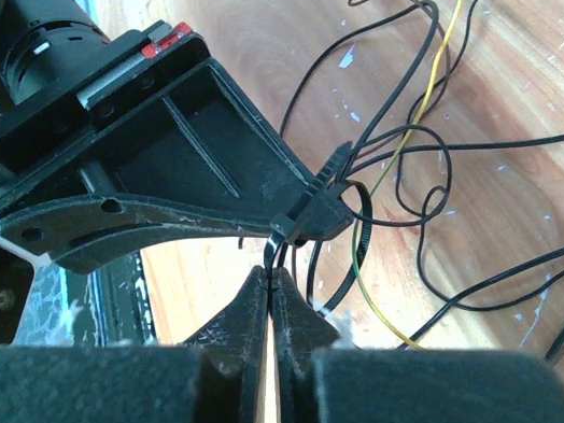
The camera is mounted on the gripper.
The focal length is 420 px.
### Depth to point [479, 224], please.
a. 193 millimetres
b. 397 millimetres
a

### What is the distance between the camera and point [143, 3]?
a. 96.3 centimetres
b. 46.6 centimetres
b

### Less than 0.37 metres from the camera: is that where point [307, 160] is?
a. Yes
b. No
a

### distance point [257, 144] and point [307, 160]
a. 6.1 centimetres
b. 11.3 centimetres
b

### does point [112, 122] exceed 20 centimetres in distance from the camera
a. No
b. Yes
a

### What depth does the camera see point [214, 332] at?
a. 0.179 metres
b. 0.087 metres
b

